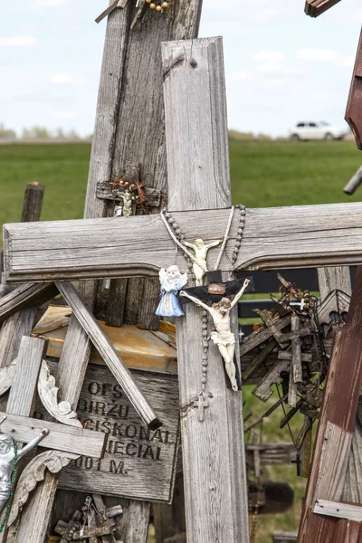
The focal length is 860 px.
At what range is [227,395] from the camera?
3.52 meters

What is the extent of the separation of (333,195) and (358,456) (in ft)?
26.1

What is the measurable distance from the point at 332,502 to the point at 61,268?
4.94ft

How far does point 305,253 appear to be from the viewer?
352 cm

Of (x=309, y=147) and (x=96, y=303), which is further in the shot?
(x=309, y=147)

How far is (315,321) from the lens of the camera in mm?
4008

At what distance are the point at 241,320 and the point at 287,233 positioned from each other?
18.2 ft

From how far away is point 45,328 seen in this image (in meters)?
4.17

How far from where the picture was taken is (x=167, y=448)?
411cm

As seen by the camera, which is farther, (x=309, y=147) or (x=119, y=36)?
(x=309, y=147)

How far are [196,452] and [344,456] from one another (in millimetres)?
652

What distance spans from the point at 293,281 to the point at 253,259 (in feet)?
6.86

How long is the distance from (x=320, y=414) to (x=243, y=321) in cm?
547

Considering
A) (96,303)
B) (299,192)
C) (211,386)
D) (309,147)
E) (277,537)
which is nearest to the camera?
(211,386)

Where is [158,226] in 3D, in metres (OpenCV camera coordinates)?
(-0.09, -0.19, 3.57)

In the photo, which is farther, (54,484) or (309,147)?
(309,147)

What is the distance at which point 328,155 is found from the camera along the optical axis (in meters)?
14.9

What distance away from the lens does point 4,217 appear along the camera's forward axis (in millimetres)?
10141

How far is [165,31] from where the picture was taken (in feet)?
13.2

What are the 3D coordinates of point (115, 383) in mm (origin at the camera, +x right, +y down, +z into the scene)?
(-311, 530, 4098)

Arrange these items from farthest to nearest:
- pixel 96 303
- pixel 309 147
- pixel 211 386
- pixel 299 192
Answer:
pixel 309 147 > pixel 299 192 > pixel 96 303 > pixel 211 386

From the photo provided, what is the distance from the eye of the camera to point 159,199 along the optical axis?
413 cm

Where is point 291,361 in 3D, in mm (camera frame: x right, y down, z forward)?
(507, 412, 3953)
